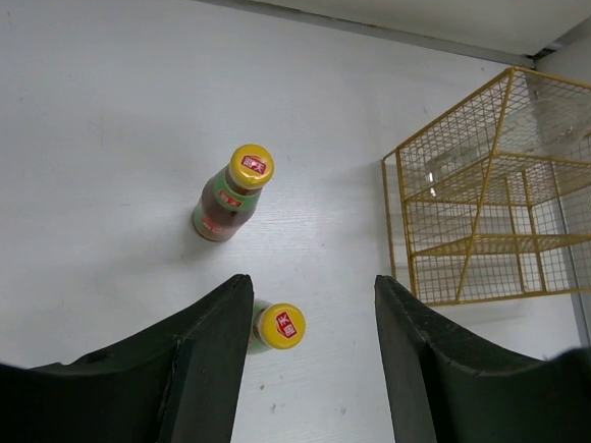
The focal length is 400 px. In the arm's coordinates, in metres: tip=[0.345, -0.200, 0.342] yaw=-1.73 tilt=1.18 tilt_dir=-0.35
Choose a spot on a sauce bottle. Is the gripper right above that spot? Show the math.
Sauce bottle: pixel (227, 203)
Spot straight below the gripper: (200, 322)
Gap right in the image: about -0.001 m
Gap up in the image: about 0.095 m
Image right, in the arm's axes = (cos(yaw), sin(yaw)) = (cos(-1.73), sin(-1.73)) = (-0.159, -0.987)
Image up, in the arm's axes = (-sin(yaw), cos(yaw)) = (0.987, -0.159)
Move = gap right * image right + gap up * image up = -0.001 * (-0.159, -0.987) + 0.095 * (0.987, -0.159) = (0.094, -0.014) m
Goal = tip + move = (0.345, -0.200) + (0.094, -0.014) = (0.439, -0.214) m
Distance to move = sqrt(0.094^2 + (-0.014)^2) = 0.095 m
Lined up (within 0.02 m)? 0.095 >= 0.02, so no
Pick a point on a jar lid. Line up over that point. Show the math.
Jar lid: pixel (252, 162)
Spot straight below the gripper: (200, 322)
Gap right in the image: about 0.006 m
Gap up in the image: about 0.109 m
Image right, in the arm's axes = (cos(yaw), sin(yaw)) = (cos(-1.73), sin(-1.73)) = (-0.159, -0.987)
Image up, in the arm's axes = (-sin(yaw), cos(yaw)) = (0.987, -0.159)
Move = gap right * image right + gap up * image up = 0.006 * (-0.159, -0.987) + 0.109 * (0.987, -0.159) = (0.107, -0.023) m
Goal = tip + move = (0.345, -0.200) + (0.107, -0.023) = (0.452, -0.223) m
Distance to move = sqrt(0.107^2 + (-0.023)^2) = 0.109 m
Already lined up (within 0.02 m)? 0.109 >= 0.02, so no
